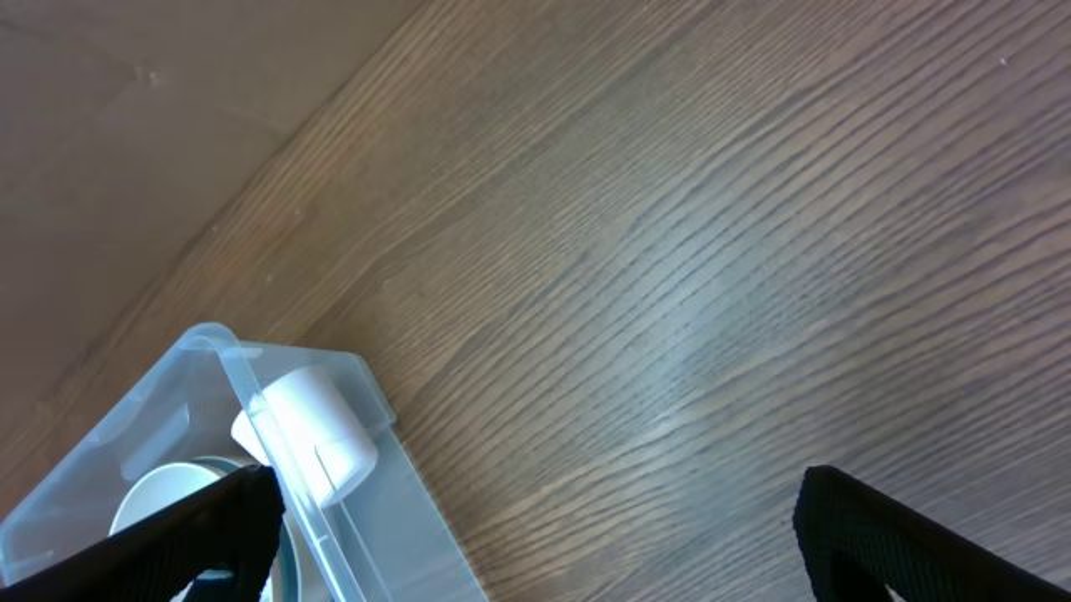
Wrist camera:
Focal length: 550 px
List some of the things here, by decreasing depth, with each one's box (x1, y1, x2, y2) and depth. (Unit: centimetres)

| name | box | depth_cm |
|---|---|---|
| white cup | [231, 366, 378, 507] | 37.1 |
| clear plastic bin | [0, 324, 485, 602] | 36.5 |

